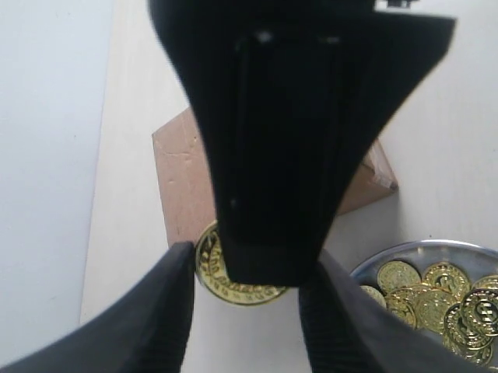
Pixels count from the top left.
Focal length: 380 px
Which way, left or right, should you tell someone standing behind the camera and facing the same way to turn so the gold coin located at 397,273 is straight ahead? Format: JSON
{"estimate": "right"}
From the middle of the image, which direction, left or right, should a sideways sweep go so that it reaches the border having never met the gold coin located at 397,273? Format: JSON
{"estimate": "left"}
